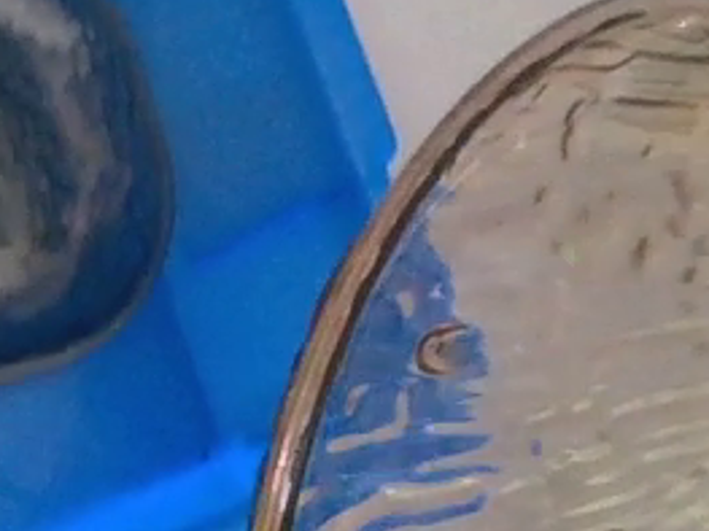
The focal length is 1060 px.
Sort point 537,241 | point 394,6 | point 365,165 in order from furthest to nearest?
1. point 394,6
2. point 365,165
3. point 537,241

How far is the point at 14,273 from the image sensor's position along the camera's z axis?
0.950 ft

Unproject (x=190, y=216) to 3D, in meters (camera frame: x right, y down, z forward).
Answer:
(-0.050, -0.015, 0.317)

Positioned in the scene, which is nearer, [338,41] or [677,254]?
[677,254]

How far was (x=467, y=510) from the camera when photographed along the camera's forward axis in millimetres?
131

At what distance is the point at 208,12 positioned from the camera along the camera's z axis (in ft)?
0.972

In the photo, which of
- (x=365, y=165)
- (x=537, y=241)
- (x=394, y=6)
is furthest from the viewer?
(x=394, y=6)

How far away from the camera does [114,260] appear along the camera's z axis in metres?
0.297

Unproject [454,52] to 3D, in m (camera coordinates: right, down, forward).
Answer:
(0.043, -0.093, 0.465)

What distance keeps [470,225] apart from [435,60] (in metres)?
0.343

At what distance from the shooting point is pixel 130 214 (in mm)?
301

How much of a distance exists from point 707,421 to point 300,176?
14.9 centimetres

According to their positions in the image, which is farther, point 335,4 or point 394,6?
point 394,6

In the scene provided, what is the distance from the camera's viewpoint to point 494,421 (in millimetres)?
134

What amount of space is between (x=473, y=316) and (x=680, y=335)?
0.131 ft

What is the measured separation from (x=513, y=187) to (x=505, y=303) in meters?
0.014

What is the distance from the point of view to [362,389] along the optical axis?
0.386 feet

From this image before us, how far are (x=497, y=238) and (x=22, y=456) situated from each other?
0.202m

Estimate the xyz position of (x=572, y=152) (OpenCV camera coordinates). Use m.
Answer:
(0.026, -0.014, 0.131)

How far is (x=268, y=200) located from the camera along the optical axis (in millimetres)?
294

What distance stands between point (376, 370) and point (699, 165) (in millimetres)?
57

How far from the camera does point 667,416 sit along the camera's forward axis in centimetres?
15.4

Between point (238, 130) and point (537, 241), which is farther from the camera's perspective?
point (238, 130)
